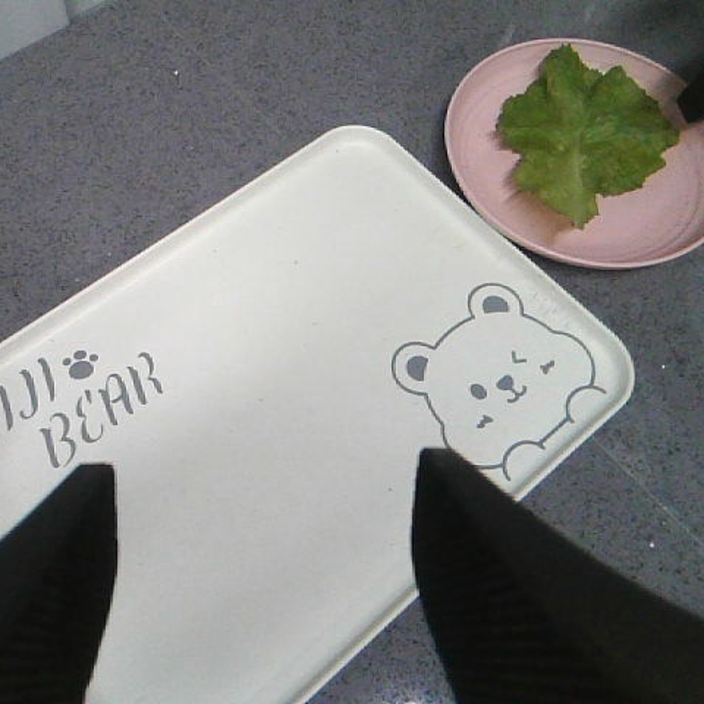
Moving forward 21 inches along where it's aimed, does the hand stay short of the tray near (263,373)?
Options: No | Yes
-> No
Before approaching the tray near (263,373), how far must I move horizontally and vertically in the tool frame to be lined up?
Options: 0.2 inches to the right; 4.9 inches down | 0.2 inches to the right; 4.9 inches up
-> 0.2 inches to the right; 4.9 inches down
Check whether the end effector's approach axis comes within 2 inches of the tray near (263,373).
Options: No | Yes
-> No
